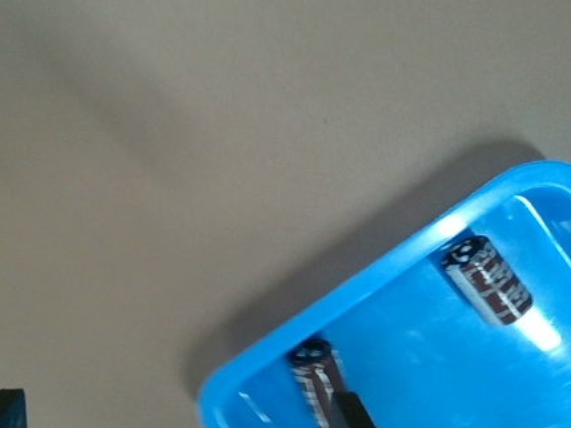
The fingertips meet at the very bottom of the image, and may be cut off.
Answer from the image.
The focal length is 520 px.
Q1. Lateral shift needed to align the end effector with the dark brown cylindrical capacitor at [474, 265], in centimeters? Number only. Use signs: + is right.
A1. 15.6

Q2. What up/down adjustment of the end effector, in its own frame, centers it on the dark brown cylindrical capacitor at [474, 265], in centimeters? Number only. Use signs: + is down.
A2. -2.9

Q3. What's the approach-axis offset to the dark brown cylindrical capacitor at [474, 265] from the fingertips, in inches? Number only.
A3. 4.8

